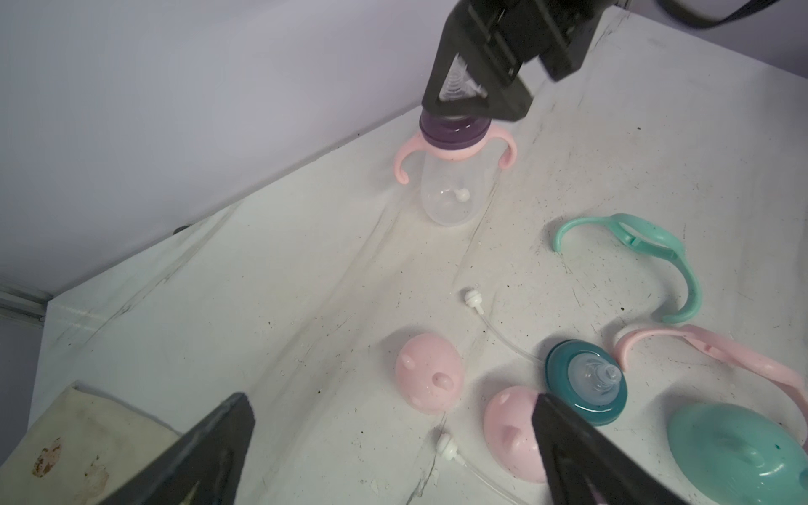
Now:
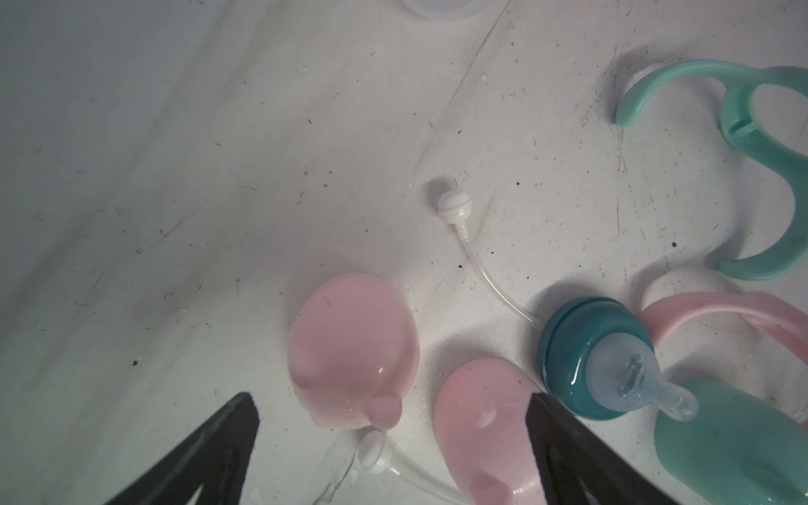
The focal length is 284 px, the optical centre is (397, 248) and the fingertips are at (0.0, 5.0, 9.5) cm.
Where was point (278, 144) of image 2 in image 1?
[388, 283]
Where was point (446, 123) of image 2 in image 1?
[464, 264]
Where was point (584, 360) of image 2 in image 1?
[566, 372]
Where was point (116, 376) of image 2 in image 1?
[310, 399]
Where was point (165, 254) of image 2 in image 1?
[338, 335]
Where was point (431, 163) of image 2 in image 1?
[460, 281]
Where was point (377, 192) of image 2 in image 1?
[434, 298]
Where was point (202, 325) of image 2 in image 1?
[351, 370]
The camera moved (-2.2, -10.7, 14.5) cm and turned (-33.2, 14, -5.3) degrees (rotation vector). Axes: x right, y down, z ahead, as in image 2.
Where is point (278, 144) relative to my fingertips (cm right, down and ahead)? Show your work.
Same point in image 1: (388, 283)
Lens distortion: small, but non-square pixels can throw off triangulation
Estimated depth ≈ 15.6 cm
Right of the camera ≈ -6.5 cm
Down from the camera ≈ -5.3 cm
From the fingertips = (right, down, depth) − fingertips = (-6.5, -5.3, 15.6) − (0.0, 5.0, 9.5) = (-6.5, -10.3, 6.1) cm
Between the fingers? no
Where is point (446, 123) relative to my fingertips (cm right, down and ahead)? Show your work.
Same point in image 1: (464, 264)
Lens distortion: small
With the camera's turn undone = (464, 264) rotated by (33.2, -14, 5.3) degrees = (402, 90)
Disparity in x = 402 − 446 = -44 px
Pixels from centre = 402 − 397 = 5 px
Depth = (focal length × move right − pixels from centre × move ahead) / disparity = (284 × (-2.2) − 5 × 14.5) / (-44) = (-624.8 − 72.5) / (-44) = -697.3 / (-44) = 15.8 cm
Right of the camera ≈ 2.7 cm
Down from the camera ≈ -6.6 cm
From the fingertips = (right, down, depth) − fingertips = (2.7, -6.6, 15.8) − (0.0, 5.0, 9.5) = (2.7, -11.6, 6.3) cm
Between the fingers? no
